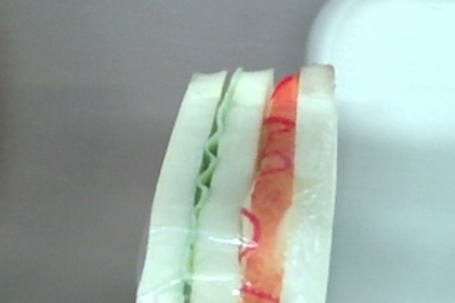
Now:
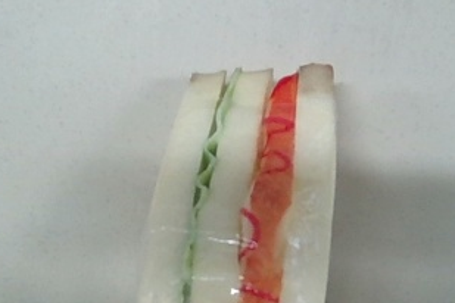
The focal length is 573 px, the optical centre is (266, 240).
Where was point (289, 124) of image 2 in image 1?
moved
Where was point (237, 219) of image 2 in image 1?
moved
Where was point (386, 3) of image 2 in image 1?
out of view
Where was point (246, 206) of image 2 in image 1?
moved
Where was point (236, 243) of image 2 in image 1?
moved
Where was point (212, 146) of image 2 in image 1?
moved
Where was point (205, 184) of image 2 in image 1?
moved
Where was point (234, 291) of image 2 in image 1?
moved
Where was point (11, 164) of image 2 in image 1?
out of view
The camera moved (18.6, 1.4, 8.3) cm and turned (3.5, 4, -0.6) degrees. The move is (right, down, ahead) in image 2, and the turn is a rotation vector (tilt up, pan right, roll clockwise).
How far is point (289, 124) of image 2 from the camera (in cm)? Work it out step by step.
In image 1: it moved, so can't triangulate
Depth ≈ 16.4 cm
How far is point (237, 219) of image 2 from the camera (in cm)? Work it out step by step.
In image 1: it moved, so can't triangulate
Depth ≈ 14.1 cm
